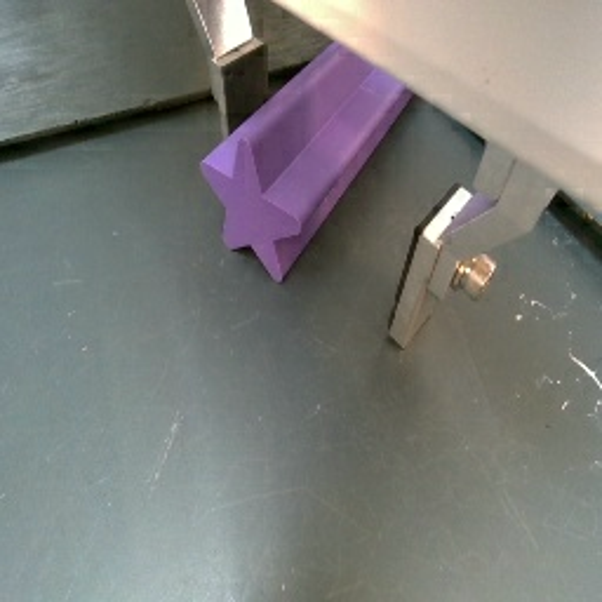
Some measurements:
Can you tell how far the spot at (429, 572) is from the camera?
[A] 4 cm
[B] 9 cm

[B] 9 cm

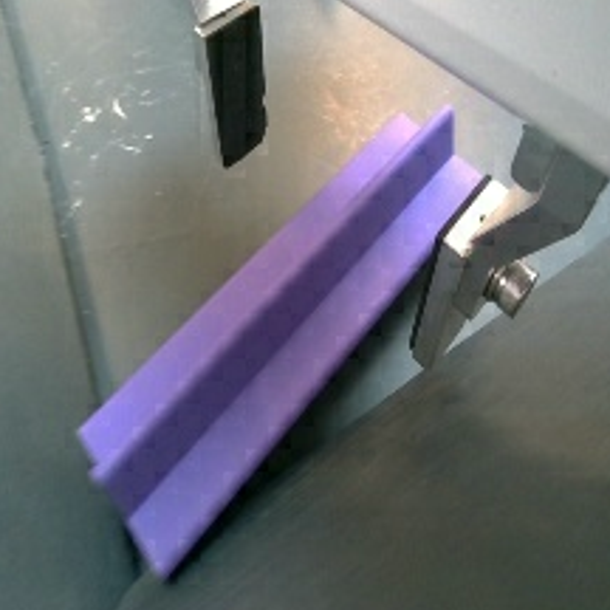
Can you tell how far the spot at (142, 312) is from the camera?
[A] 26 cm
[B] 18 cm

[B] 18 cm

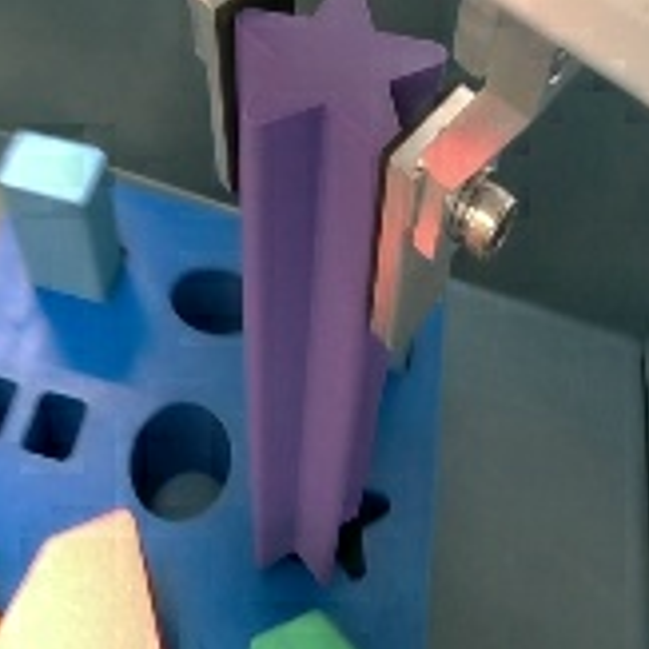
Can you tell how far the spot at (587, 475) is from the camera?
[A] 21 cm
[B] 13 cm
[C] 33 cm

[C] 33 cm

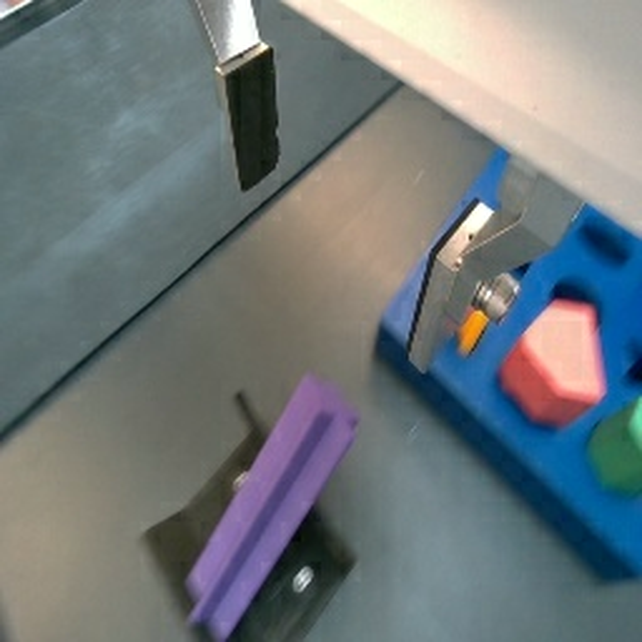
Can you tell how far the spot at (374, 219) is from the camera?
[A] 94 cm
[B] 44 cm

[B] 44 cm

